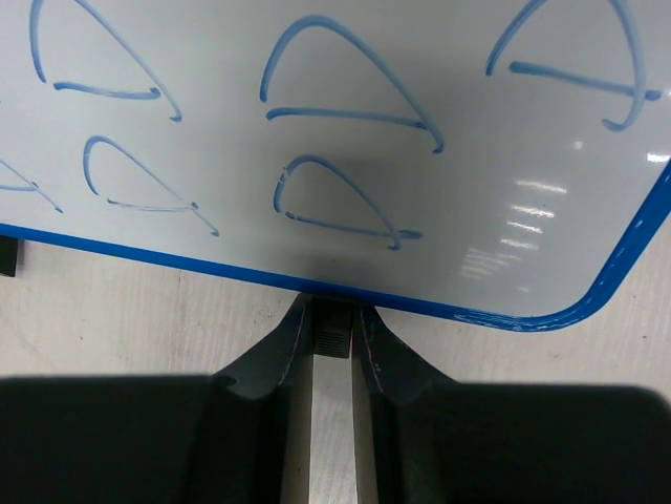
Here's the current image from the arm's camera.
<question>Please estimate how far pixel x=152, y=30 lies from pixel x=446, y=154.
Options: 0.027 meters | 0.049 meters | 0.090 meters</question>
<answer>0.090 meters</answer>
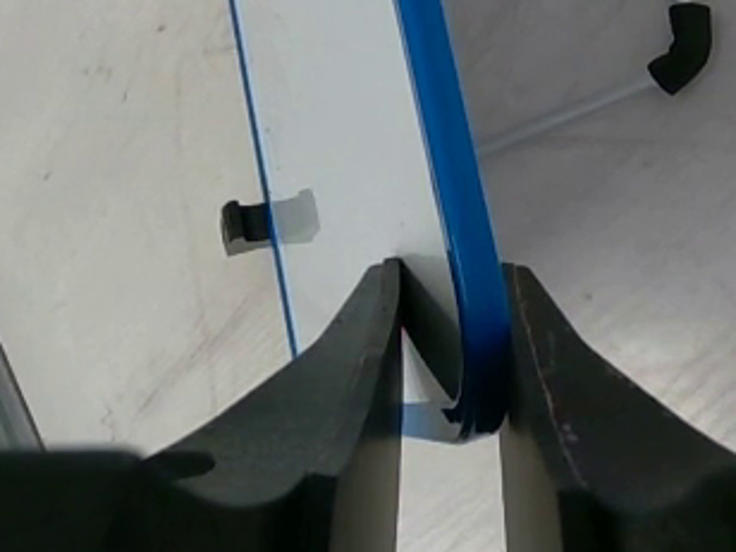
<question>Please estimate how far pixel x=56, y=149 lies from pixel x=416, y=517.
Options: 0.136 meters | 0.241 meters</question>
<answer>0.241 meters</answer>
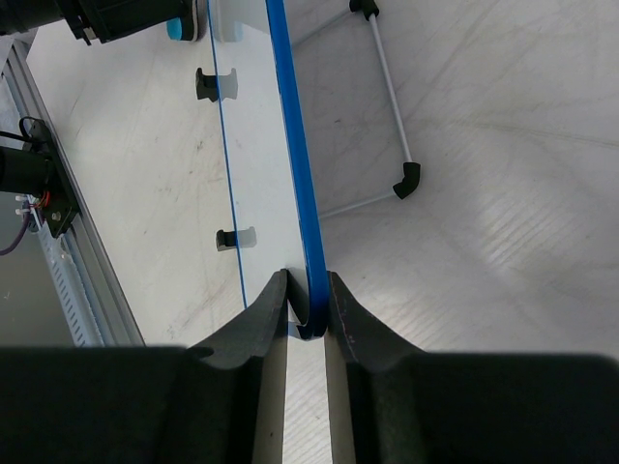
<question>Please estimate how far pixel x=166, y=177 lies from pixel x=486, y=320.
Options: 0.188 meters | 0.339 meters</question>
<answer>0.339 meters</answer>
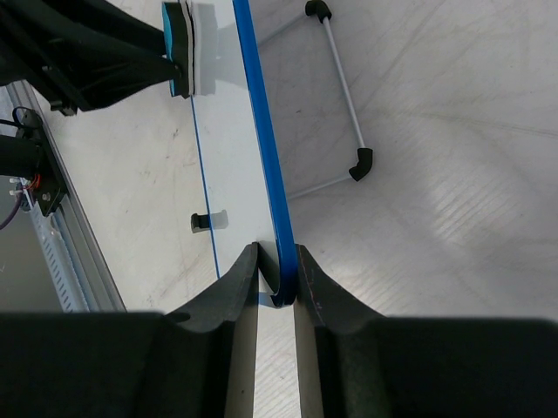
<question>Please estimate how far pixel x=525, y=200 lies from pixel x=343, y=220.
Options: 0.077 meters | 0.119 meters</question>
<answer>0.119 meters</answer>
